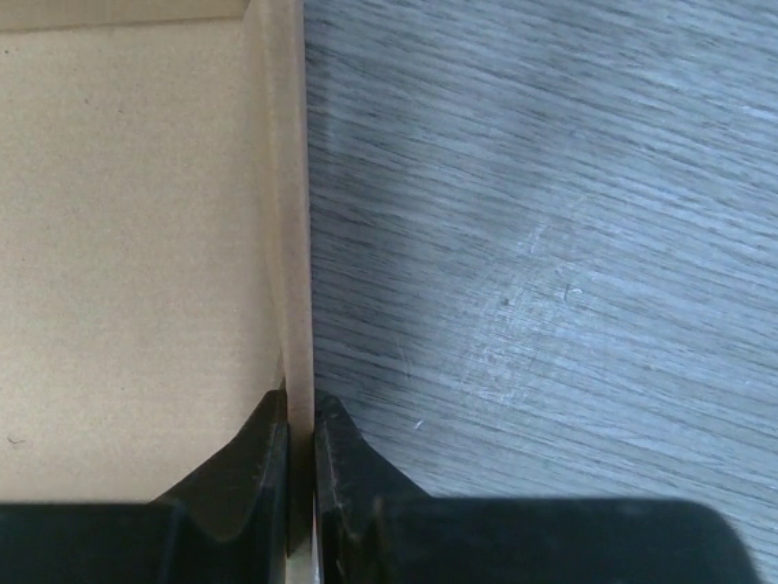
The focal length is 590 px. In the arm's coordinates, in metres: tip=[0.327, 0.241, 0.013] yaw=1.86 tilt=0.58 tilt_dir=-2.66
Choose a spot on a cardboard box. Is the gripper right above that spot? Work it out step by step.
Cardboard box: at (26, 240)
Where the gripper would land: (299, 407)
Error right in the image ≈ -0.067 m
Error up in the image ≈ 0.041 m
Image right, in the arm's axes = (cos(yaw), sin(yaw)) = (cos(1.86), sin(1.86)) = (-0.285, 0.958)
Image up, in the arm's axes = (-sin(yaw), cos(yaw)) = (-0.958, -0.285)
Move = error right * image right + error up * image up = -0.067 * (-0.285, 0.958) + 0.041 * (-0.958, -0.285) = (-0.020, -0.076) m
Goal = tip + move = (0.327, 0.241) + (-0.020, -0.076) = (0.307, 0.165) m
Length of the move = sqrt((-0.020)^2 + (-0.076)^2) = 0.079 m
Lined up (within 0.02 m)? 0.079 >= 0.02, so no
